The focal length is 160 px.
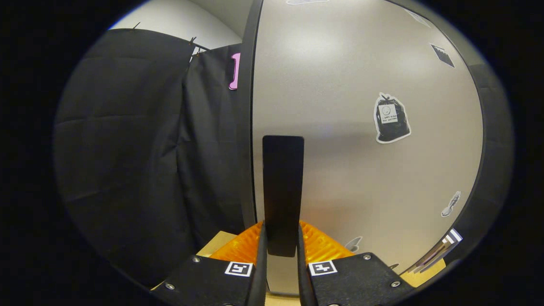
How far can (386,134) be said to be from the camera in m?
0.119

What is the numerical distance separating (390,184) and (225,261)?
0.542 ft

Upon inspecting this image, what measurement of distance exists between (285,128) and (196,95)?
989 millimetres

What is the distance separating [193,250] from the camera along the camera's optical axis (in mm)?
729

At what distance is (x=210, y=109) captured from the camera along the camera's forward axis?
885 mm

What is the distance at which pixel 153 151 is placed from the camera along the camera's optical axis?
0.685m

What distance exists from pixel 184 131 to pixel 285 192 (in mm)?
941

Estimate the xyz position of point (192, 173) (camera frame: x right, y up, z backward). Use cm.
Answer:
(-46.4, -13.3, -82.8)

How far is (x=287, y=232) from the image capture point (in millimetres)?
120

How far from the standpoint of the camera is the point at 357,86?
0.118 meters

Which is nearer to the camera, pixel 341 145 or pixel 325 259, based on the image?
pixel 325 259

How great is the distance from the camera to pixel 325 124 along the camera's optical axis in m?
0.133

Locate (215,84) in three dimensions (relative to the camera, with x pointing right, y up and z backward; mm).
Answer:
(-380, 511, -903)

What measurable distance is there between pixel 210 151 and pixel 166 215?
505 millimetres

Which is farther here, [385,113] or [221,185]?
[221,185]

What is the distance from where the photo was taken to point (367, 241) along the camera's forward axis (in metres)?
0.144

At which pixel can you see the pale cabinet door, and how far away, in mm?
(356, 71), 115 mm

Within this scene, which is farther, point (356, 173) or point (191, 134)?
point (191, 134)
